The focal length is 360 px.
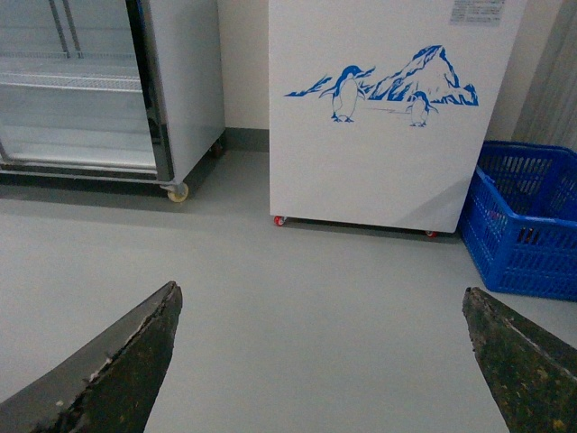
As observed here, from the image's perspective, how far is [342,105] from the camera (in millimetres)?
795

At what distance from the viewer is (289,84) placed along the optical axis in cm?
79.3

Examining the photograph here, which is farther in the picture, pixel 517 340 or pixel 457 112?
pixel 457 112

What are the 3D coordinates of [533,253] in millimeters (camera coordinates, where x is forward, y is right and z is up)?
(740, 508, -67)

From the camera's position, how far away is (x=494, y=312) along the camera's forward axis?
0.087 metres

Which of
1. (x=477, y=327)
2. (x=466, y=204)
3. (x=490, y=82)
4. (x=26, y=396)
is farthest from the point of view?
(x=466, y=204)

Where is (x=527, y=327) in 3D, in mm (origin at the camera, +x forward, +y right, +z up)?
(80, 54, -24)

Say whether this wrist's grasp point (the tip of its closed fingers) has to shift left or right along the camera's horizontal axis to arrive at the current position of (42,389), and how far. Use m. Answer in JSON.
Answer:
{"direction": "left", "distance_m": 0.052}

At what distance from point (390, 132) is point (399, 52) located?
0.163 metres

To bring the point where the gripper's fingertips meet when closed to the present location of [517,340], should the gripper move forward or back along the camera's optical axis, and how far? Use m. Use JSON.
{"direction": "back", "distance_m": 0.023}

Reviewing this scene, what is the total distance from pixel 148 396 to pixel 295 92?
78.8cm

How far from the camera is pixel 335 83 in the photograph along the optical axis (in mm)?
770

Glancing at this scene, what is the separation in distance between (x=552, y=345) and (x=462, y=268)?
2.874 feet

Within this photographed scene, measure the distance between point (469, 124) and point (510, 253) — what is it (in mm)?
288

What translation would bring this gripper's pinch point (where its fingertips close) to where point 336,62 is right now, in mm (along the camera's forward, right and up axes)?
(649, 93, 354)

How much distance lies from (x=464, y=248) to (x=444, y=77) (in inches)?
17.36

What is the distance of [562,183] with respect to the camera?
37.95 inches

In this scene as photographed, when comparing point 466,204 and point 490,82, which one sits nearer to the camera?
point 490,82

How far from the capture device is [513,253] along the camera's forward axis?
744 mm

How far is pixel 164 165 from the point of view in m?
0.915

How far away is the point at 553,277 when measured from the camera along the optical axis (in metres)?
0.761

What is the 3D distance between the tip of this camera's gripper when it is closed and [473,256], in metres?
0.893

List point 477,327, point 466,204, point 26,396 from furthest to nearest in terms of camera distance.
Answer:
point 466,204 > point 477,327 > point 26,396

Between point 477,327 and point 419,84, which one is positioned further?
point 419,84

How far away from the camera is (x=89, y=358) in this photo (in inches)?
2.71

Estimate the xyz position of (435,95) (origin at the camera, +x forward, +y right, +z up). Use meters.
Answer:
(0.751, 0.310, 0.265)
